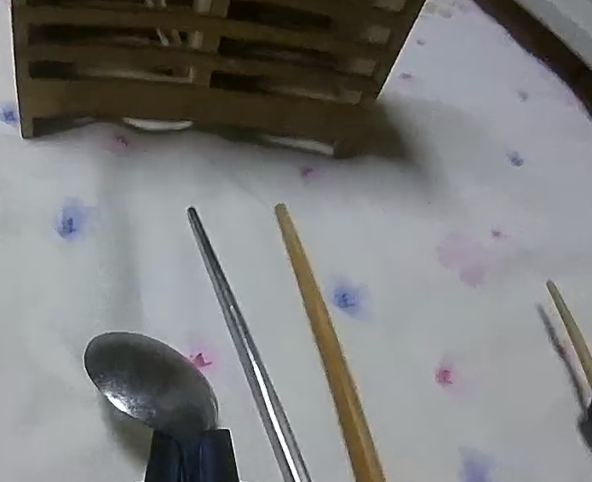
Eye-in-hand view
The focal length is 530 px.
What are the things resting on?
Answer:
A white flower-patterned cloth
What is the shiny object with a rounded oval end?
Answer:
It is a metal spoon.
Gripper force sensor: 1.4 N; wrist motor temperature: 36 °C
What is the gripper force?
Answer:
1.4 N
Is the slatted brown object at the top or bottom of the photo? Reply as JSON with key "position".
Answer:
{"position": "top"}
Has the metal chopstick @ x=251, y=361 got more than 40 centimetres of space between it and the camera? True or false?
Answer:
false
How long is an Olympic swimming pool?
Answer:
An Olympic swimming pool is 50 metres long.
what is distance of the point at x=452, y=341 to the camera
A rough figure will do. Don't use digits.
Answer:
nineteen centimetres
